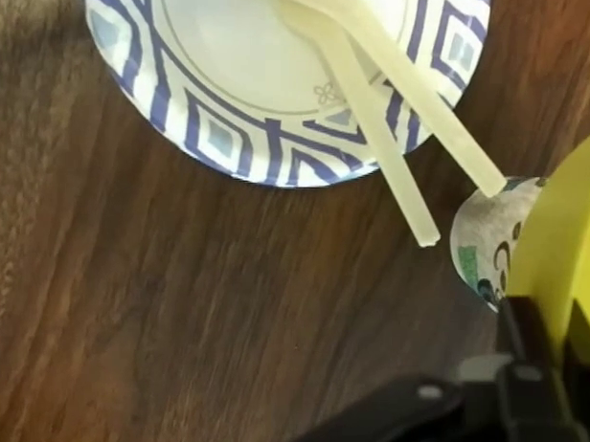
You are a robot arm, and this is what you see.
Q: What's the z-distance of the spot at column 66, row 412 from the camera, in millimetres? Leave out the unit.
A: 315
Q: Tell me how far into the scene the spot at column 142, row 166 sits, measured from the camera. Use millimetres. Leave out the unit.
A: 302
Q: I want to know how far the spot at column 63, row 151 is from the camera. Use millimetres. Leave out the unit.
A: 296
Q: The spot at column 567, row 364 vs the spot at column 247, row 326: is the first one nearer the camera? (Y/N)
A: Y
